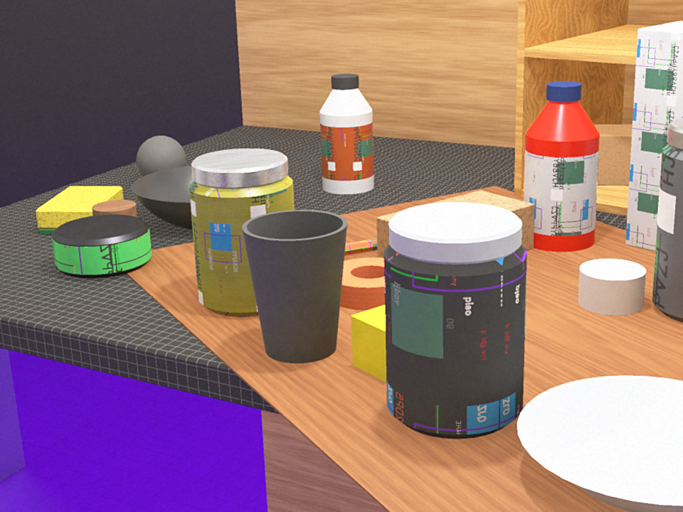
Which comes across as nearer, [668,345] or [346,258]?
[668,345]

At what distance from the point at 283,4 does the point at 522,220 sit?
66.3 cm

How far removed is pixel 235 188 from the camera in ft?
2.512

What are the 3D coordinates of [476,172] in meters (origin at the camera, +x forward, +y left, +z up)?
(1.211, -0.157, 0.098)

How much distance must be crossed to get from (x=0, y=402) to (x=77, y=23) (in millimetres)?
1795

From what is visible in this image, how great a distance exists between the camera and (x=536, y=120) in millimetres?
914

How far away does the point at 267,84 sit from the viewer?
1.495 m

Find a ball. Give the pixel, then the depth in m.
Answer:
(159, 155), 1.168 m

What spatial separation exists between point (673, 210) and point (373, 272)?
241 mm

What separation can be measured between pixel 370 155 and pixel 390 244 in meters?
0.548

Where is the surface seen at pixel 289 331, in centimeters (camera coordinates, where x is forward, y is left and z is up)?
(70.5, 3.6, -5.2)

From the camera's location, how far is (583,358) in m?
0.707

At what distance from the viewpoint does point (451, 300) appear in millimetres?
573

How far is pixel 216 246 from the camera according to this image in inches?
30.67

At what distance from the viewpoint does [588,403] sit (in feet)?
2.003

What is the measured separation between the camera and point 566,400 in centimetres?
60.8

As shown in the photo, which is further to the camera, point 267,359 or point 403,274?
point 267,359
